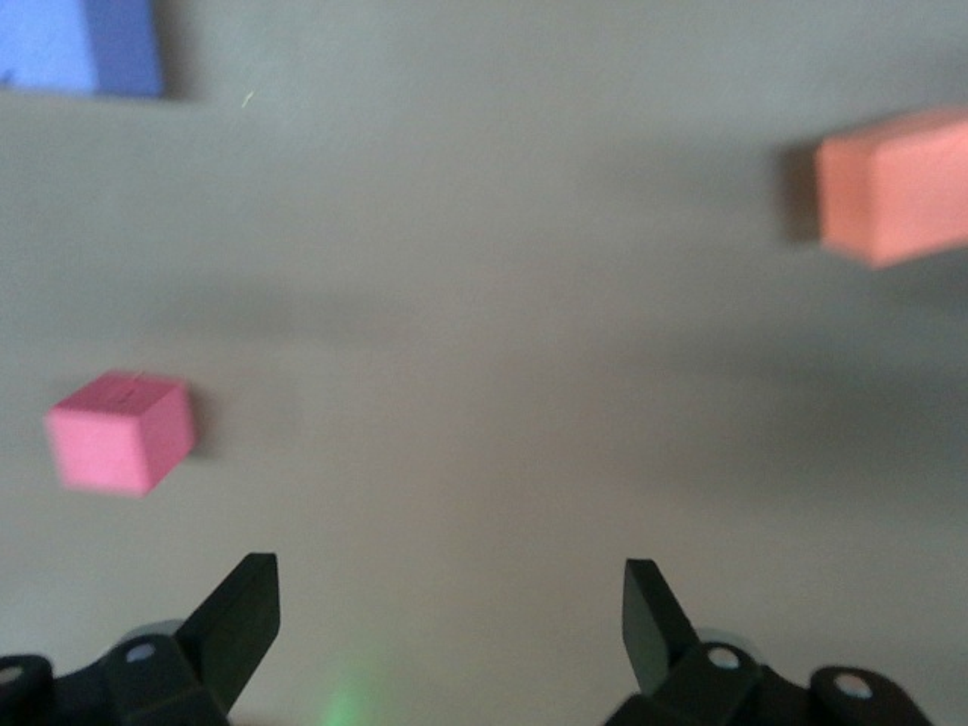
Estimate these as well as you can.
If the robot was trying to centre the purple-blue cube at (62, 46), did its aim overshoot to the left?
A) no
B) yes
A
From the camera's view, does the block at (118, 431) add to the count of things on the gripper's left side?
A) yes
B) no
A
